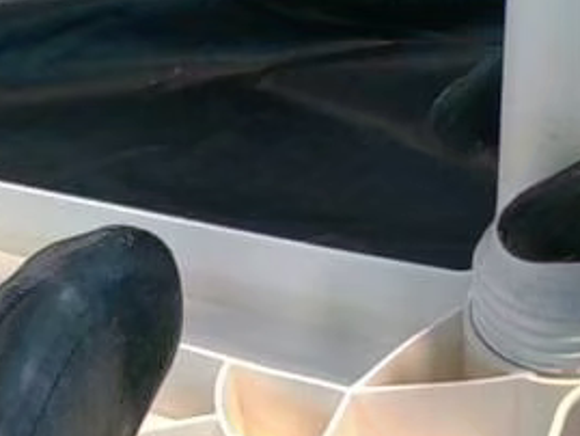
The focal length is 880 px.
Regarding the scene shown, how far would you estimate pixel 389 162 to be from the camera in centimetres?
34.0

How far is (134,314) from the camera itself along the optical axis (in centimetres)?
8.8

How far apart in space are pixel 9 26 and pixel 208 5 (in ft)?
0.304

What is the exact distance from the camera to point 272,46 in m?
0.419

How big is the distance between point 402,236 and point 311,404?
0.338ft

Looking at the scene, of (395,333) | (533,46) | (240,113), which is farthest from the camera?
(240,113)

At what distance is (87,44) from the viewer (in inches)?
16.48

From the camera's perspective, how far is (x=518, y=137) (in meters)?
0.208

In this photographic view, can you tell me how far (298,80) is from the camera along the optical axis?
1.298 feet

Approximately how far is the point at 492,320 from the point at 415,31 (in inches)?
8.98

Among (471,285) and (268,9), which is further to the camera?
(268,9)

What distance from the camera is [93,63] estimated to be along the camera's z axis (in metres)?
0.414

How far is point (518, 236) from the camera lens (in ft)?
0.666

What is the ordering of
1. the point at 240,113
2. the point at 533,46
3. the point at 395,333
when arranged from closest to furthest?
1. the point at 533,46
2. the point at 395,333
3. the point at 240,113

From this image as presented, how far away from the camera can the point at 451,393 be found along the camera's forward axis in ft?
0.683

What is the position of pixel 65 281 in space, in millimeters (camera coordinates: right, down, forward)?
(-20, 6, 81)

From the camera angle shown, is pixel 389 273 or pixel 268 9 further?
pixel 268 9

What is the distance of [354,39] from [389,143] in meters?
0.086

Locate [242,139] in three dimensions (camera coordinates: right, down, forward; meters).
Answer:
(-0.019, -0.032, 0.368)

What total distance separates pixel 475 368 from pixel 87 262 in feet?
0.525

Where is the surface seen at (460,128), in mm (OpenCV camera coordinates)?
(48, -25, 248)

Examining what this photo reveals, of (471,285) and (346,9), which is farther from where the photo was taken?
(346,9)

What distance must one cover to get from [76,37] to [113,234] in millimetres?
344
